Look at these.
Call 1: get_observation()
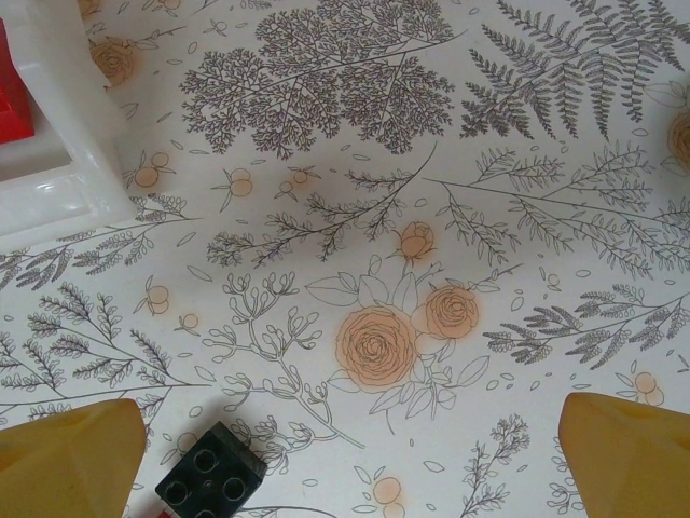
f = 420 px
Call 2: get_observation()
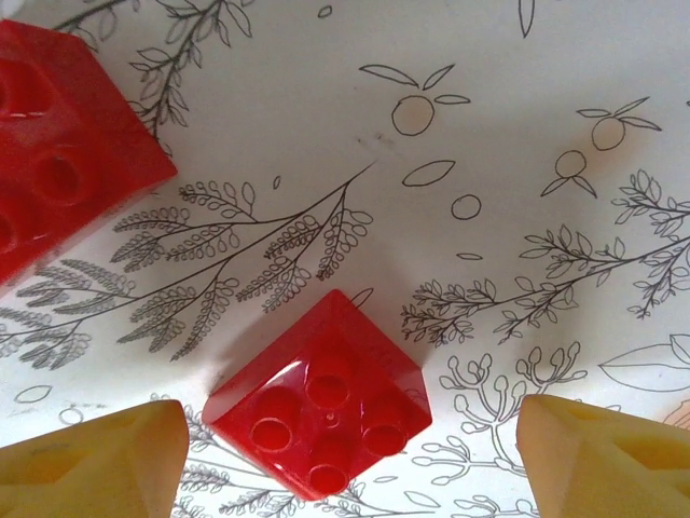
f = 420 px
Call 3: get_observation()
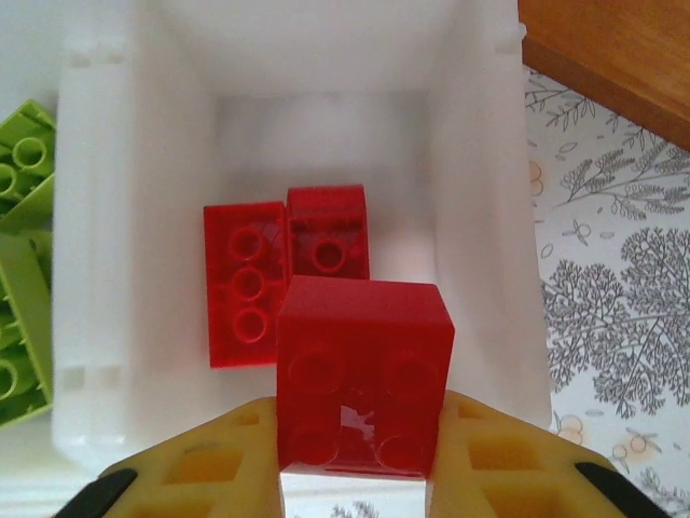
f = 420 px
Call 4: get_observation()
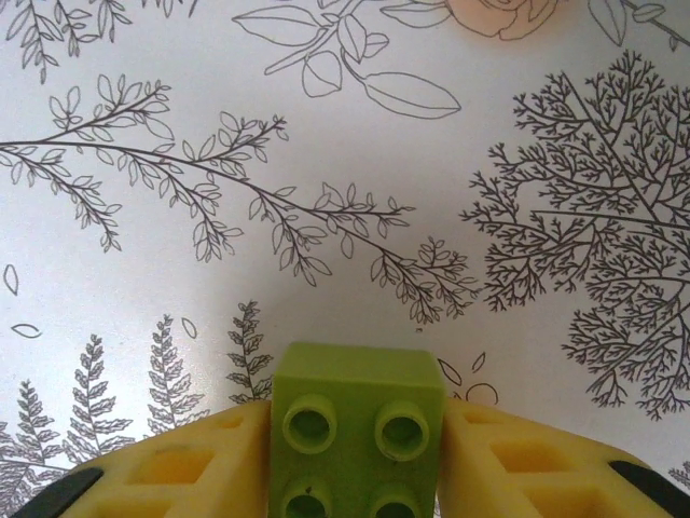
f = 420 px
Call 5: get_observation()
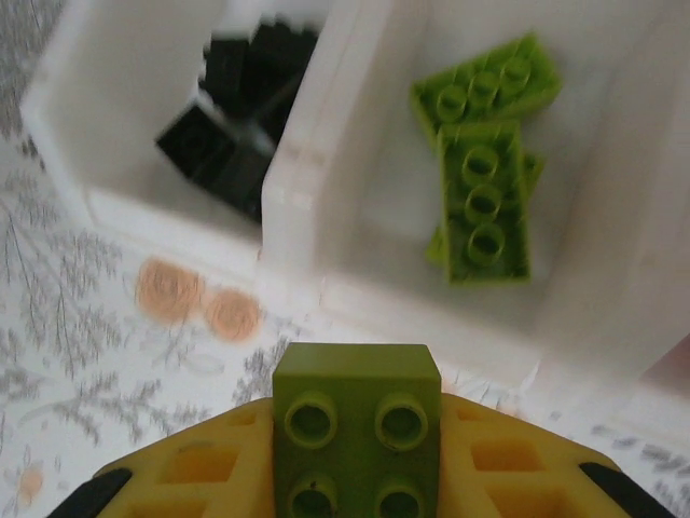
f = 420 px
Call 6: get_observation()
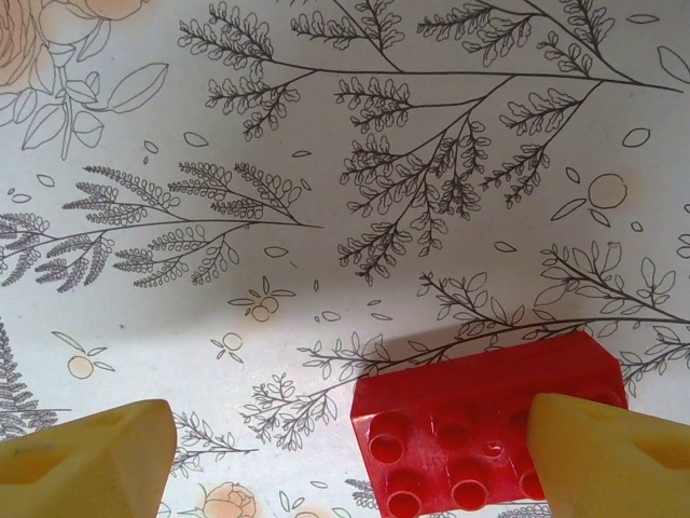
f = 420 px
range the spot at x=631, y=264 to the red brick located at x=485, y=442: 5.8 cm
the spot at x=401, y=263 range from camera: 11.3 cm
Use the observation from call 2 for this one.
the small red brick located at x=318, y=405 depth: 8.3 cm
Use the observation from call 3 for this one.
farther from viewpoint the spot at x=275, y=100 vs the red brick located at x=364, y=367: the spot at x=275, y=100
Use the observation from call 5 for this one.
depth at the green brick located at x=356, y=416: 7.5 cm
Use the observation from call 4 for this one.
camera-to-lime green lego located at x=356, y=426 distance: 7.6 cm
